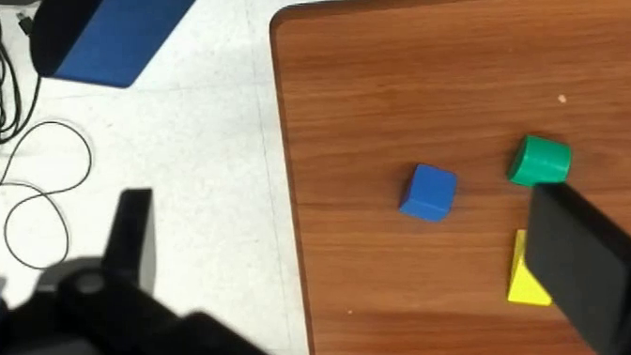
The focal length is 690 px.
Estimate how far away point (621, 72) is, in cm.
45.7
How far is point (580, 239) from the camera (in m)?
0.14
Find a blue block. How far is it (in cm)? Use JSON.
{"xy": [429, 195], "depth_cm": 50.6}
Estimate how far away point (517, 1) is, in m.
0.46
